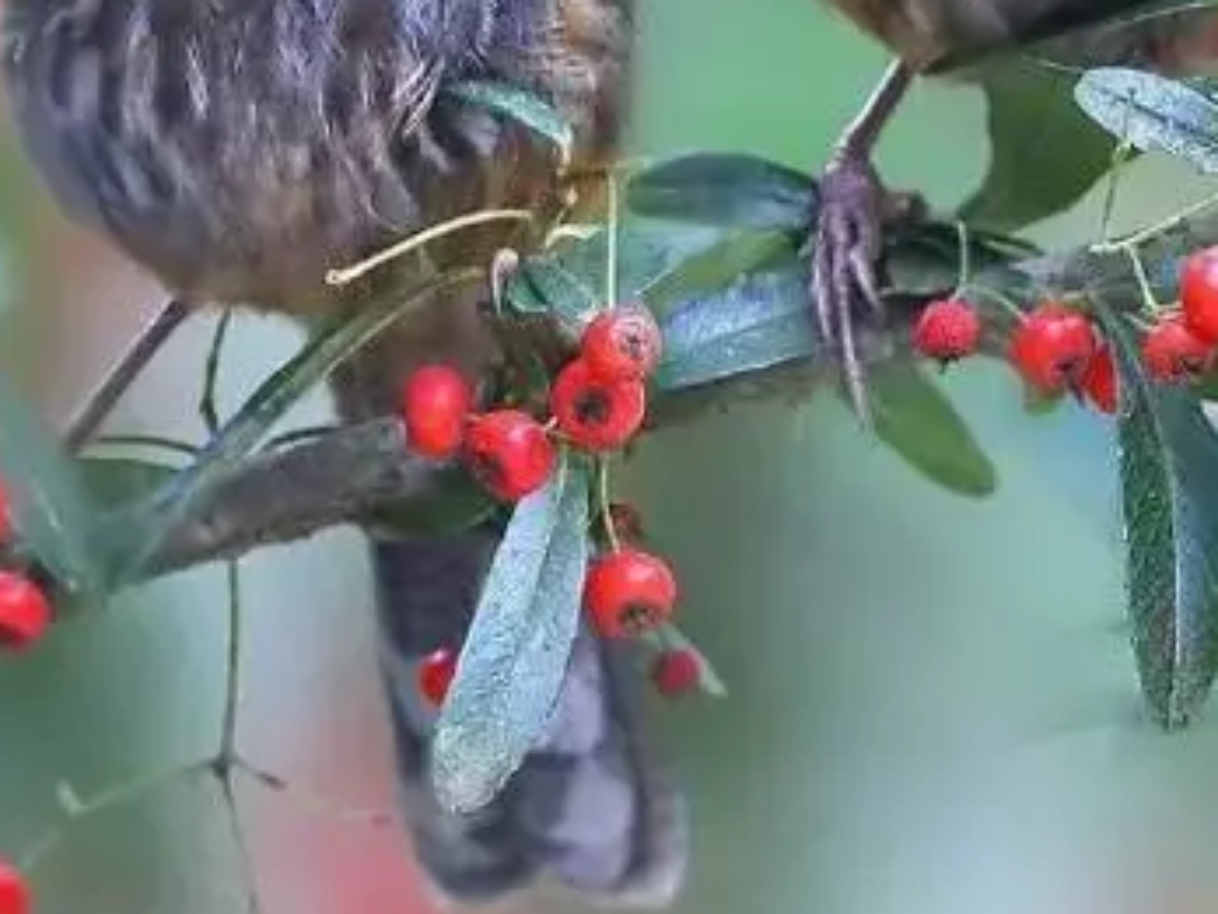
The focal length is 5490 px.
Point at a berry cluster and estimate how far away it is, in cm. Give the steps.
Pixel: (526, 467)
Opposite edges: (453, 365), (666, 695)
Apparent span = sqrt((666 - 453)^2 + (695 - 365)^2) = 393 px
Actual span: about 3.7 cm
Depth = focal length * actual span / apparent span = 5490 * 3.7 / 393 = 51.7 cm
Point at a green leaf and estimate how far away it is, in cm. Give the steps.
Pixel: (1174, 537)
Opposite edges: (1121, 323), (1188, 726)
Apparent span = sqrt((1188 - 1121)^2 + (726 - 323)^2) = 409 px
Actual span: about 3.9 cm
Depth = focal length * actual span / apparent span = 5490 * 3.9 / 409 = 52.3 cm
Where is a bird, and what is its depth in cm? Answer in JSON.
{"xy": [334, 5], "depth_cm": 59.1}
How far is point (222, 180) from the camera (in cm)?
59.2
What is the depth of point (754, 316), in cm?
55.2
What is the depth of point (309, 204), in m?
0.592
